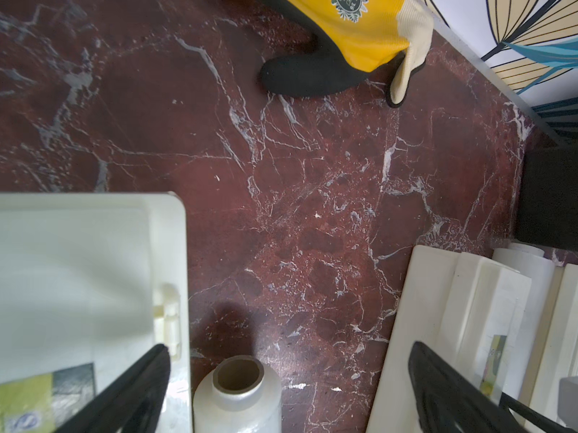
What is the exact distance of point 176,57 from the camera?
17.6cm

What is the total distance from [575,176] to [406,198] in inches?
10.51

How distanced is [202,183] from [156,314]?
0.353 ft

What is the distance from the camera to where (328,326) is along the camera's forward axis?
0.261 m

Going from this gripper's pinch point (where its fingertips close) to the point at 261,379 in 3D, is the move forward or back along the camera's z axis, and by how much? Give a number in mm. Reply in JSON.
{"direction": "forward", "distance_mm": 85}

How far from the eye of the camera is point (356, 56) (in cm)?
20.1

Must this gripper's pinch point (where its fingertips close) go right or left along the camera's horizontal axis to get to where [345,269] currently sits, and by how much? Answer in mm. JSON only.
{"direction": "right", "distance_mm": 61}

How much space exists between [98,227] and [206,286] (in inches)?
4.75

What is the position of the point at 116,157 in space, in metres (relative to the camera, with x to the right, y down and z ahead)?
(-0.119, -0.038, 0.167)

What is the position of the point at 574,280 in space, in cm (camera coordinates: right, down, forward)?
(35.3, 7.4, 30.0)

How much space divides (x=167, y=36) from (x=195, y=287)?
0.177 meters

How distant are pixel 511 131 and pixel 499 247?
17.3 centimetres

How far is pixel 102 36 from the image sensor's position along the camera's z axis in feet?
0.516

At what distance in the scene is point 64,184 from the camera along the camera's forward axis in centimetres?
15.7

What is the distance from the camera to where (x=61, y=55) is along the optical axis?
15.0 cm

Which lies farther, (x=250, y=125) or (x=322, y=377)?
(x=322, y=377)

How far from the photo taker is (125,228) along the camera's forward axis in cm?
9.6

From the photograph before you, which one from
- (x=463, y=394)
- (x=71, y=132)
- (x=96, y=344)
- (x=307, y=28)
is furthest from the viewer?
(x=307, y=28)

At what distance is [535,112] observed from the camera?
0.442 meters

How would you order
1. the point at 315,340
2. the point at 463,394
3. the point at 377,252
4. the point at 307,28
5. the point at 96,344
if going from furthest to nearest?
the point at 377,252, the point at 315,340, the point at 307,28, the point at 96,344, the point at 463,394

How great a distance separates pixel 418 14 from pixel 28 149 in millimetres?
321

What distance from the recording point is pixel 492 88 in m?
0.345

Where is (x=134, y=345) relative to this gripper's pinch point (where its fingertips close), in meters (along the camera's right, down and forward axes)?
(-0.065, 0.001, 0.007)

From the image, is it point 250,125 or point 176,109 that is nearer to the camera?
point 176,109

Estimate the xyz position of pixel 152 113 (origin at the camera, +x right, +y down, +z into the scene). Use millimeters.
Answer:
(-98, -69, 173)

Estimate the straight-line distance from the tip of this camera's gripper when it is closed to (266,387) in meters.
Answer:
0.118

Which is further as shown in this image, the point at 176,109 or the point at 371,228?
the point at 371,228
